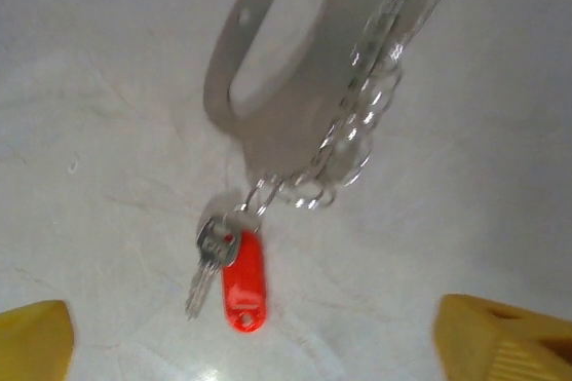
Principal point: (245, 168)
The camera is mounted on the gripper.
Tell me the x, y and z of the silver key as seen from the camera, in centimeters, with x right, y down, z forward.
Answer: (-1.3, 3.5, 20.4)
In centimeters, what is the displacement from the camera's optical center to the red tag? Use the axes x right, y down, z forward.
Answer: (0.0, 5.6, 19.4)
